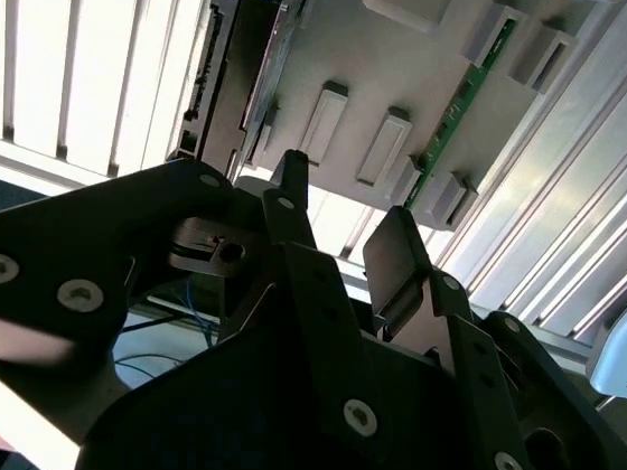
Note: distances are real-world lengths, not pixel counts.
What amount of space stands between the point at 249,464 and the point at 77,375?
0.097ft

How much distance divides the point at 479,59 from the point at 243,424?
0.266 meters

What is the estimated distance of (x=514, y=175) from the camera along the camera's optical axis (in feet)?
1.098

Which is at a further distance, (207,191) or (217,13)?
(217,13)

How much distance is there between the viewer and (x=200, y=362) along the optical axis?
0.230 feet

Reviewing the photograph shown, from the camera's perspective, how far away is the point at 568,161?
1.076 ft

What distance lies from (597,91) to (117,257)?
0.334m

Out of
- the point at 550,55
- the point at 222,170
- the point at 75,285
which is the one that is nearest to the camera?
the point at 75,285

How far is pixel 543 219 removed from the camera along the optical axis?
35.5 cm

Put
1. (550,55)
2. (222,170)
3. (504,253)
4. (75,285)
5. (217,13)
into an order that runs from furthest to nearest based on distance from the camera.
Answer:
(504,253) → (550,55) → (222,170) → (217,13) → (75,285)

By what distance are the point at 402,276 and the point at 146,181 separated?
0.248 feet

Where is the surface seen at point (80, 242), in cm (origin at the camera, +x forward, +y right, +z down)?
(7.6, -4.1, 0.1)

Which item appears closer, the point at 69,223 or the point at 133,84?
the point at 69,223

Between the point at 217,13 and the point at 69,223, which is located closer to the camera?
the point at 69,223

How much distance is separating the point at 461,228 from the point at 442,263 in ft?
0.120

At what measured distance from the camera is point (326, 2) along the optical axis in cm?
26.9

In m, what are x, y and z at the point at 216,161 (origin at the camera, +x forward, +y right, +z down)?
(0.171, -0.037, -0.028)

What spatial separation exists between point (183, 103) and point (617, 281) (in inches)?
15.32

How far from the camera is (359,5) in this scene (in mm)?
269

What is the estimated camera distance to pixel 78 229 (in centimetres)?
7.8

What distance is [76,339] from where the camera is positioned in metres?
0.063

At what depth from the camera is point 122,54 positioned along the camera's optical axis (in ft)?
0.975

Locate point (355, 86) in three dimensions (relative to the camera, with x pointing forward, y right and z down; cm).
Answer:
(29.5, 2.8, -9.9)
